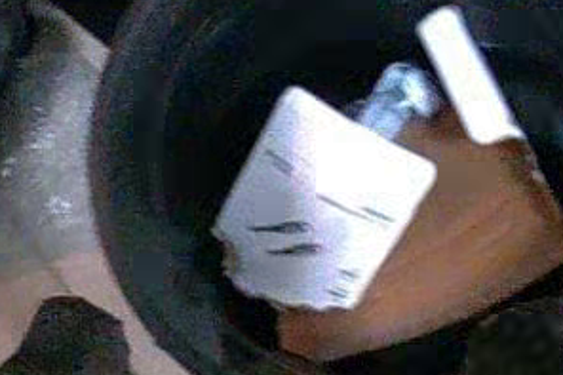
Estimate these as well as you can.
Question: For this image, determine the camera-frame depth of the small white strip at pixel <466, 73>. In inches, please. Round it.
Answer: 16 in

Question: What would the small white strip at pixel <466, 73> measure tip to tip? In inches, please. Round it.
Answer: 3 in

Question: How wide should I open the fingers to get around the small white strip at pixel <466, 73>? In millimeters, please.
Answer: 25 mm

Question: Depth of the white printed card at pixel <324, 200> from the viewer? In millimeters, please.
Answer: 426 mm

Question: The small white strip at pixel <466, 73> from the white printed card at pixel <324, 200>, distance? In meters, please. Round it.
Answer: 0.10 m

